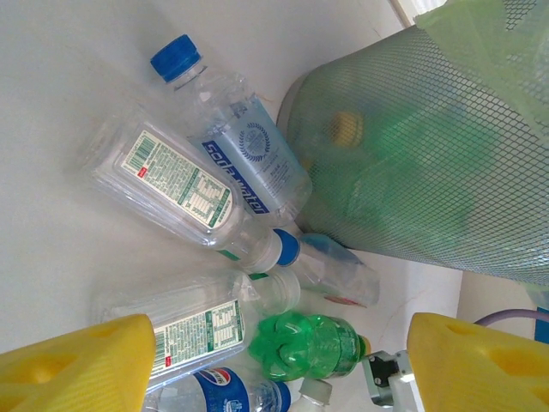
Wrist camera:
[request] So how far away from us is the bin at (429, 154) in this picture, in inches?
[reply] 8.8 in
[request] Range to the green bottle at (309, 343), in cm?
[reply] 29.7 cm
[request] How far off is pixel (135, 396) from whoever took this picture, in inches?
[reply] 3.3 in
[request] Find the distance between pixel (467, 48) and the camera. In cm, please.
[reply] 19.8 cm
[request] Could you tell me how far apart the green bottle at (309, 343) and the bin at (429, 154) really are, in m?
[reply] 0.187 m
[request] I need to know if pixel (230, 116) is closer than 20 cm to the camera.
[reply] No
